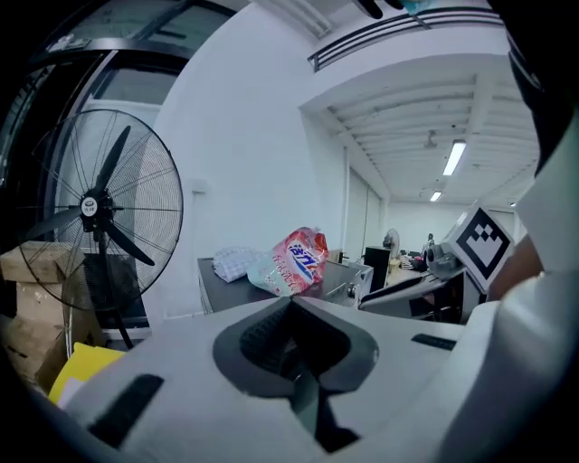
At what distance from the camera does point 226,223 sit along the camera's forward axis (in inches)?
35.57

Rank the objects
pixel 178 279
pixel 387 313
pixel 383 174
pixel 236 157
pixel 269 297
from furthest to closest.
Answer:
pixel 383 174
pixel 236 157
pixel 178 279
pixel 269 297
pixel 387 313

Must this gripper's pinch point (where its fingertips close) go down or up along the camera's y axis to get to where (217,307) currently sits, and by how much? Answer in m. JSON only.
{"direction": "down", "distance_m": 0.118}

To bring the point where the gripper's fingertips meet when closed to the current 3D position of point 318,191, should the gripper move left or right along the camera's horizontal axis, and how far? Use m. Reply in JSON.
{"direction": "right", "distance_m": 0.334}

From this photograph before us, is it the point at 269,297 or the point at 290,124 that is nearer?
the point at 269,297

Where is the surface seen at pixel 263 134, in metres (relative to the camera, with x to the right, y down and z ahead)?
(-0.230, -0.826, 1.016)

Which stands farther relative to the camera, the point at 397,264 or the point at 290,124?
the point at 397,264

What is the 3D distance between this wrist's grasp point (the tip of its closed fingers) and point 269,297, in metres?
0.256

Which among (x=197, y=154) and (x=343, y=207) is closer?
(x=197, y=154)

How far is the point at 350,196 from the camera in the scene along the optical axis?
8.521 feet

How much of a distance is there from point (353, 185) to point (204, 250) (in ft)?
9.440

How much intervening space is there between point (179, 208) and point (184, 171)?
0.336 m

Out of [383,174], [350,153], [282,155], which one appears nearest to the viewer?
[282,155]

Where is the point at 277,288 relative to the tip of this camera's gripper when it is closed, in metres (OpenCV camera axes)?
(-0.043, 0.097, 0.229)

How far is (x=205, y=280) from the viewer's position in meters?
0.374

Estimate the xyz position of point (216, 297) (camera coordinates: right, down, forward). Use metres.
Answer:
(-0.184, 0.169, 0.296)

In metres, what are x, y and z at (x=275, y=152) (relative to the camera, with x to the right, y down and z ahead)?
(-0.135, -0.700, 1.118)

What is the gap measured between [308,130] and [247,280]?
5.599 feet

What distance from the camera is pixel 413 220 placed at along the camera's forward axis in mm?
4086

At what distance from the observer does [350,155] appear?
2270mm

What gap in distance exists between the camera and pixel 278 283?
1.120 ft

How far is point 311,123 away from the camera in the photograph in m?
1.423

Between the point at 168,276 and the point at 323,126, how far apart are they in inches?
91.07

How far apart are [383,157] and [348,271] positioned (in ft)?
10.228

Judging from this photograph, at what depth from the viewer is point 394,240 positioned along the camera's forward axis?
9.207 feet

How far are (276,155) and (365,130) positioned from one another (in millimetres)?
1761

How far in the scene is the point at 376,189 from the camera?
3834 millimetres
